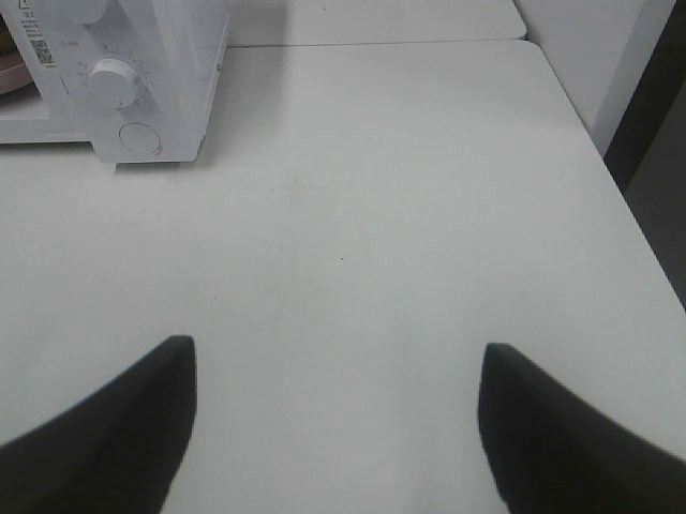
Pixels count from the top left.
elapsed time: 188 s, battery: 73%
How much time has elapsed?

188 seconds have elapsed.

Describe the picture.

A mostly bare, pale surface with part of a light grey object with round knobs at the top left and two dark, blurry gripper fingers at the bottom.

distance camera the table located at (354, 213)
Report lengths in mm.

481 mm

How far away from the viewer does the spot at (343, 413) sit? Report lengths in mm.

357 mm

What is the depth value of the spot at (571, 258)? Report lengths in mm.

441 mm

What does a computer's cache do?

It keeps frequently used data close at hand so it can be accessed faster.

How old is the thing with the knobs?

Can't tell from the photo.

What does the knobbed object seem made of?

Probably plastic or painted metal.

